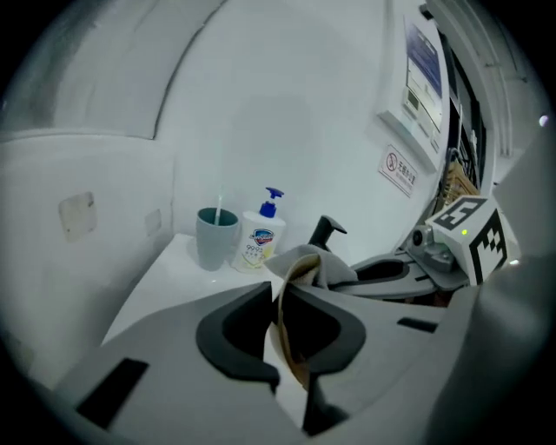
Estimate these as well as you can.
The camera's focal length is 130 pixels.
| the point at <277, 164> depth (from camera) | 33cm |
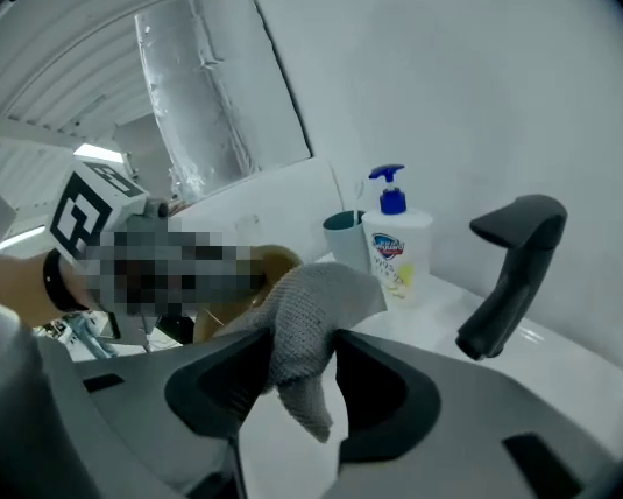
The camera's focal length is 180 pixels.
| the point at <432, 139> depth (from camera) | 20cm |
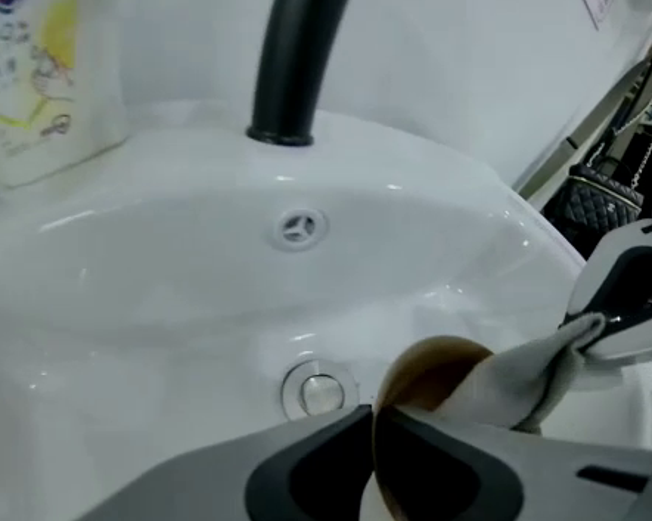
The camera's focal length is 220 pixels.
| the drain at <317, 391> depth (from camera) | 15cm |
